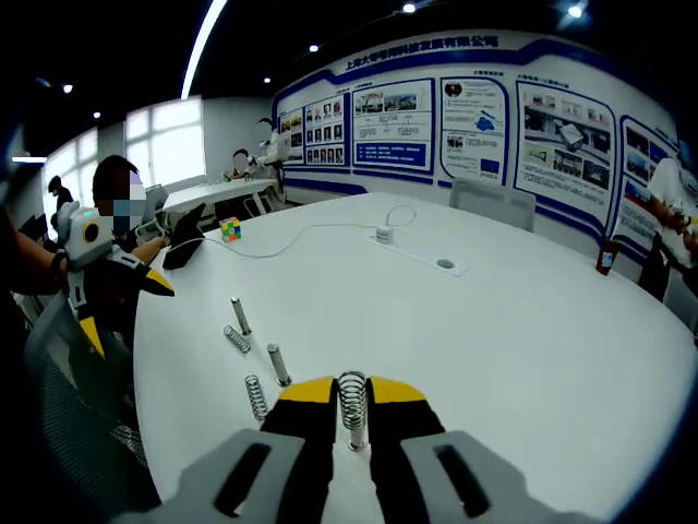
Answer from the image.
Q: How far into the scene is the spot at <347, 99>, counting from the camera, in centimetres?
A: Its depth is about 240.9 centimetres.
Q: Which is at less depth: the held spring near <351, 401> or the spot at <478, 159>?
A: The held spring near <351, 401>, by the look of it.
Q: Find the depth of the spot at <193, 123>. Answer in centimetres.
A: Somewhere near 280.7 centimetres.
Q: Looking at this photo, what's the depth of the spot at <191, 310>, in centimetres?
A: Maybe 32.0 centimetres.
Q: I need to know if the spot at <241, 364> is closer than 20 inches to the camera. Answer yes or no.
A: yes
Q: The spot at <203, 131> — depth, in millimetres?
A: 3020 millimetres from the camera.
